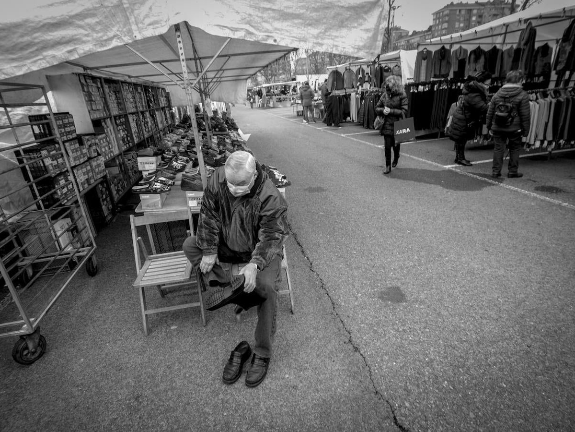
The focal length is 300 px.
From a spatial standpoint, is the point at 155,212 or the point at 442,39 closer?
the point at 155,212

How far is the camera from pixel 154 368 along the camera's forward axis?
7.93ft

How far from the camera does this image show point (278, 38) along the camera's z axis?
92.5 inches

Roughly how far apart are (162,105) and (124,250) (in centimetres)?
861

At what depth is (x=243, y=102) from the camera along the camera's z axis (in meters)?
10.7

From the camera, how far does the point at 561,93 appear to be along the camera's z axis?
6.99 meters

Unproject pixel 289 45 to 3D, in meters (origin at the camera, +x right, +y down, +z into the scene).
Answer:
(0.01, -1.34, 2.35)

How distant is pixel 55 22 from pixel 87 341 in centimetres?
265

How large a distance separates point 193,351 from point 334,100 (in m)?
14.1

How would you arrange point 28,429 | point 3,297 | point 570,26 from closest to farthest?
point 28,429 → point 3,297 → point 570,26

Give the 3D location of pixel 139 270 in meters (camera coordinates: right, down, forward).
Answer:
(-1.47, 0.54, 2.89)

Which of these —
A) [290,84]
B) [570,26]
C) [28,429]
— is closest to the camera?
[28,429]

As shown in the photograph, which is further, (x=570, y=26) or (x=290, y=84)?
(x=290, y=84)

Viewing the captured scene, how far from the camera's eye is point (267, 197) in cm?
231

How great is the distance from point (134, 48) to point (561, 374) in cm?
571

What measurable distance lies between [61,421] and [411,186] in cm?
610

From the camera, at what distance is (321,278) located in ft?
11.3

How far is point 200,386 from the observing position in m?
2.26

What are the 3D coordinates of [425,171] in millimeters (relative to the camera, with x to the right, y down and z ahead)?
(3135, -1008, 6954)

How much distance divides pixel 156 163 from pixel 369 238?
152 inches

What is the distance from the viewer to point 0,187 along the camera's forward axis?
358 cm

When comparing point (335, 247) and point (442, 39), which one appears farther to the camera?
point (442, 39)

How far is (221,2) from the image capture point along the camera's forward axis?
2.20 metres
